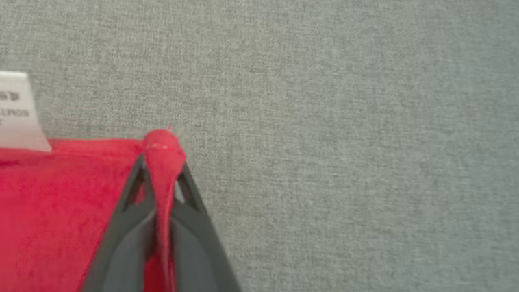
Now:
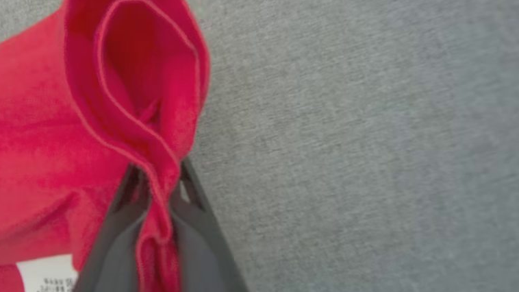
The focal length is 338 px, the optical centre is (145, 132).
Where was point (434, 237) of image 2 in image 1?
out of view
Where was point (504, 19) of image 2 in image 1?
out of view
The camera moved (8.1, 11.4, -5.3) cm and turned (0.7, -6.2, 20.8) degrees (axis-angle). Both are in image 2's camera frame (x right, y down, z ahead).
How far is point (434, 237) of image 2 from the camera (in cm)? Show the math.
Match in image 1: out of view, so can't triangulate
Depth by eye ~ 11.6 cm
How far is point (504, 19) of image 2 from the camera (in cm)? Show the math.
Match in image 1: out of view, so can't triangulate
Depth by eye ~ 12.8 cm
